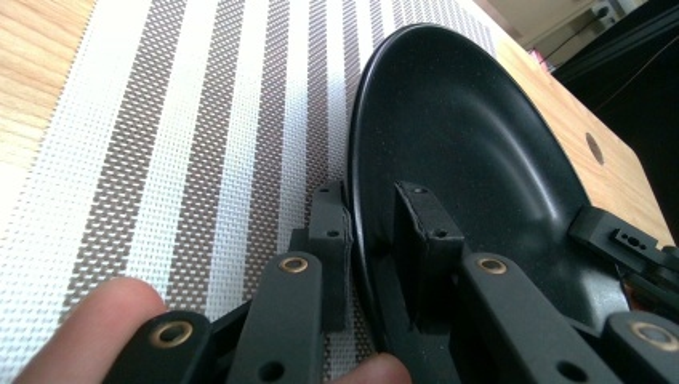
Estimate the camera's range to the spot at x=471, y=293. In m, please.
0.066m
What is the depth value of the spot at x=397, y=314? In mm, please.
93mm
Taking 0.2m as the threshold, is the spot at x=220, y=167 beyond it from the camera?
No
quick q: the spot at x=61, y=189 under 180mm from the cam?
Yes
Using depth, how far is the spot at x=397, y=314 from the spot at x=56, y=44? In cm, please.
12.8cm
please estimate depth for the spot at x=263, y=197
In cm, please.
12.9cm
